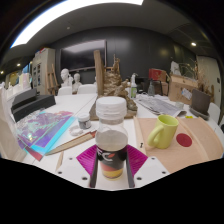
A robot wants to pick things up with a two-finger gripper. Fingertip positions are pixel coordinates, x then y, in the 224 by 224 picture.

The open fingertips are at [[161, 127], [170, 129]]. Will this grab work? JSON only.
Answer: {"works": false, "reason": "misses"}

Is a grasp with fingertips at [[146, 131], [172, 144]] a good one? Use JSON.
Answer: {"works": false, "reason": "off_balance"}

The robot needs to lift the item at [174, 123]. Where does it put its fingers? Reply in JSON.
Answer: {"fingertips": [[155, 123], [175, 134]]}

